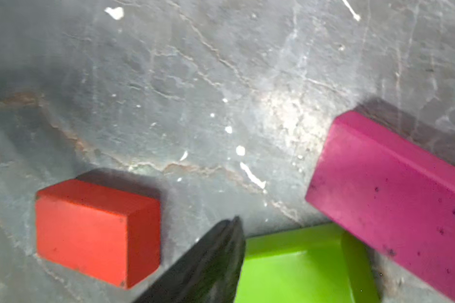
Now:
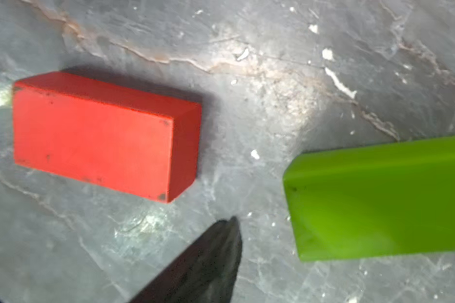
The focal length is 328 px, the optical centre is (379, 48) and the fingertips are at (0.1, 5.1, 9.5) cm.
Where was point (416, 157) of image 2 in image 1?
[300, 245]
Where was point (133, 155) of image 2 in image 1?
[103, 248]
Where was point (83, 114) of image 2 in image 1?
[73, 216]
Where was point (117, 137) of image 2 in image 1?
[93, 233]
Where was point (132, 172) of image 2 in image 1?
[103, 262]
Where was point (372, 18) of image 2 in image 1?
[268, 116]
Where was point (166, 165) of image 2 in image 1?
[124, 256]
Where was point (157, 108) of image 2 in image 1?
[118, 207]
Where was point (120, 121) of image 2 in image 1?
[94, 220]
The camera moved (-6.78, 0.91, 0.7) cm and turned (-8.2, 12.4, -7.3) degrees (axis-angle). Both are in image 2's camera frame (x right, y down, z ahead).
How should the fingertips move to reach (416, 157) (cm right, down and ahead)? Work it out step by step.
Match in image 1: (300, 245)
Lens distortion: small
With the camera's turn undone = (300, 245) rotated by (8.2, -12.4, 7.3) degrees = (206, 183)
Shift in x = 206 - 416 = -210 px
Pixels from centre = 206 - 379 = -173 px
Depth = (focal length · move right - pixels from centre · move ahead) / shift = (328 · (-6.78) - (-173) · 0.7) / (-210) = (-2223.84 - (-121.1)) / (-210) = -2102.74 / (-210) = 10.0 cm
Right of the camera ≈ 1.1 cm
Down from the camera ≈ 3.1 cm
Offset = (right, down, depth) - fingertips = (1.1, 3.1, 10.0) - (0.1, 5.1, 9.5) = (1.0, -2.0, 0.5) cm
If I closed now, would that point be between the fingertips? maybe
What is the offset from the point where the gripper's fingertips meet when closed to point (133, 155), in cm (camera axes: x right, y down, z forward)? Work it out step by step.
Match in image 1: (103, 248)
Lens distortion: small
With the camera's turn undone = (103, 248) rotated by (8.2, -12.4, 7.3) degrees = (-44, 182)
Shift in x = -44 - 133 = -177 px
Pixels from centre = -44 - 379 = -423 px
Depth = (focal length · move right - pixels from centre · move ahead) / shift = (328 · (-6.78) - (-423) · 0.7) / (-177) = (-2223.84 - (-296.1)) / (-177) = -1927.74 / (-177) = 10.9 cm
Right of the camera ≈ -8.2 cm
Down from the camera ≈ 3.3 cm
Offset = (right, down, depth) - fingertips = (-8.2, 3.3, 10.9) - (0.1, 5.1, 9.5) = (-8.3, -1.8, 1.4) cm
If I closed now, would that point be between the fingertips? no
